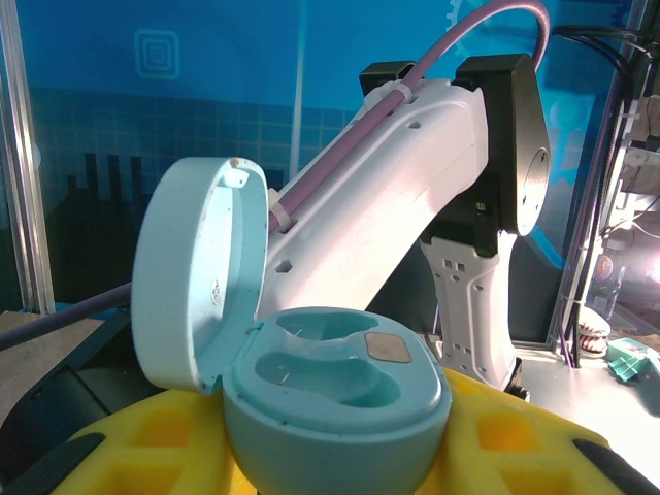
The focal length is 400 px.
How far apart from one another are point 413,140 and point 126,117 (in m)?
0.683

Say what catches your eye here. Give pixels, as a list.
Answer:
- pale blue charging case (340, 397)

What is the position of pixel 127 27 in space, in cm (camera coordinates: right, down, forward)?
(-34.0, -36.8, 66.6)

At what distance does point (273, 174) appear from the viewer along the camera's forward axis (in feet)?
2.373

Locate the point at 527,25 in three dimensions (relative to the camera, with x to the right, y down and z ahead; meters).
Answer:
(0.315, -0.353, 0.633)

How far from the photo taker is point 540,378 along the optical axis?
0.670m

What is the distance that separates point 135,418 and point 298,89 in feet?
2.238

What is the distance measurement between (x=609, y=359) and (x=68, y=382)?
0.855 m

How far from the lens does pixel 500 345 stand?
361mm

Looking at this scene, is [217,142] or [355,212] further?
[217,142]

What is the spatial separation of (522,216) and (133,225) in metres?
0.714

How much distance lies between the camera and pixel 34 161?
727 mm

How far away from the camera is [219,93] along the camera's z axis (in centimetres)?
68.9

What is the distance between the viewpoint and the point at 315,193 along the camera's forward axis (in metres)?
0.174

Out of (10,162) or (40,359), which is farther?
(10,162)

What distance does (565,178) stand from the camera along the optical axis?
0.695m

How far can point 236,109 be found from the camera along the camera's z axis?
27.37 inches

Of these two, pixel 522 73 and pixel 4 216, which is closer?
pixel 522 73
